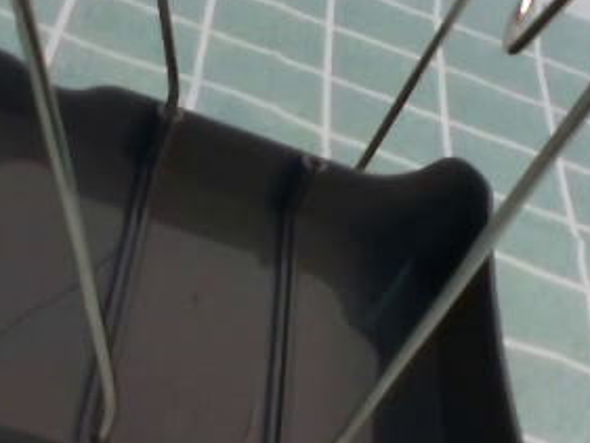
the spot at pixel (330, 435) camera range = 13.8 in
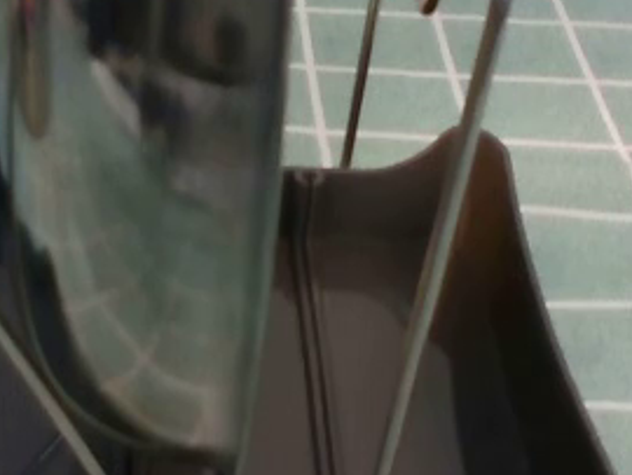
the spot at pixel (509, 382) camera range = 14.6 in
